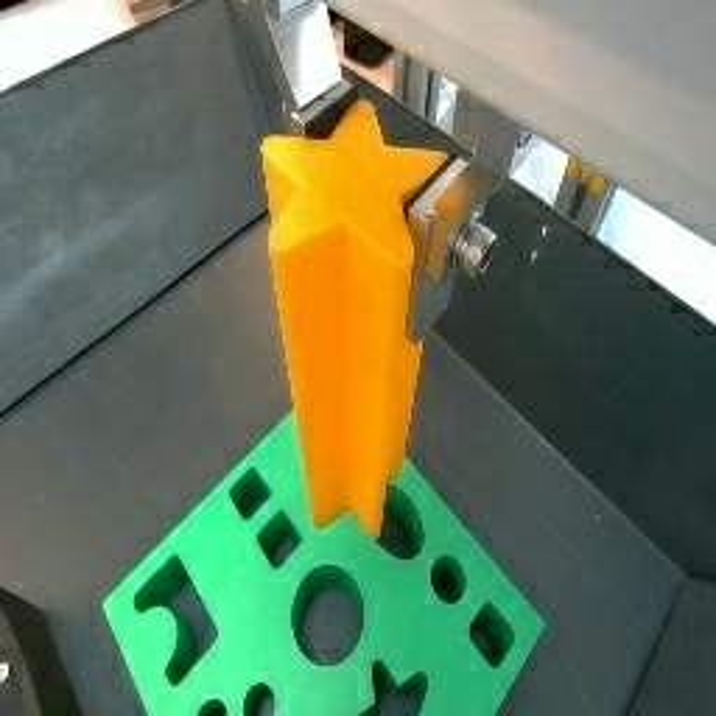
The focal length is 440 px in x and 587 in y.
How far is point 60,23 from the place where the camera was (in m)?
0.870

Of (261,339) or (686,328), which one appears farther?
(261,339)

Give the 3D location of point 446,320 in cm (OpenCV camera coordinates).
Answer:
(10.5, -3.1, 47.7)

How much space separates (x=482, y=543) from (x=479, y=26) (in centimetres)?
36.7

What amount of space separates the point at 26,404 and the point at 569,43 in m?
0.545

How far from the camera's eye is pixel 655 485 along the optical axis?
367 mm

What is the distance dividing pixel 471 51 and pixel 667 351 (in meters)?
0.331

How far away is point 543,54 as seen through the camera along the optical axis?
0.069 meters

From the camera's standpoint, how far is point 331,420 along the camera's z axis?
16.0 cm

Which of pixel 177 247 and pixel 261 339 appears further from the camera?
pixel 177 247

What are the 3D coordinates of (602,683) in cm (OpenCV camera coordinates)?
(19.7, 19.1, 33.7)

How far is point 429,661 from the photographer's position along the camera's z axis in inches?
11.85

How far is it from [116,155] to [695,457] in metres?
0.609

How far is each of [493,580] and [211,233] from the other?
0.435 metres

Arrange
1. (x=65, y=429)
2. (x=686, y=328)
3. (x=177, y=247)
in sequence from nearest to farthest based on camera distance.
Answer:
1. (x=686, y=328)
2. (x=65, y=429)
3. (x=177, y=247)

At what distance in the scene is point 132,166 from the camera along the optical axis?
50.8 cm

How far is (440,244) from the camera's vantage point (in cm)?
11.1

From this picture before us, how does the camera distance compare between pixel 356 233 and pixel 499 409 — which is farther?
pixel 499 409

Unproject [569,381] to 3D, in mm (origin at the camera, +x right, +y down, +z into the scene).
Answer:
(198, 16, 392)

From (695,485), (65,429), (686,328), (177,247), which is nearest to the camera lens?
(686,328)

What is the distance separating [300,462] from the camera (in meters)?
0.369

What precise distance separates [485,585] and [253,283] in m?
0.358

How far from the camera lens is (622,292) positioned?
0.335m
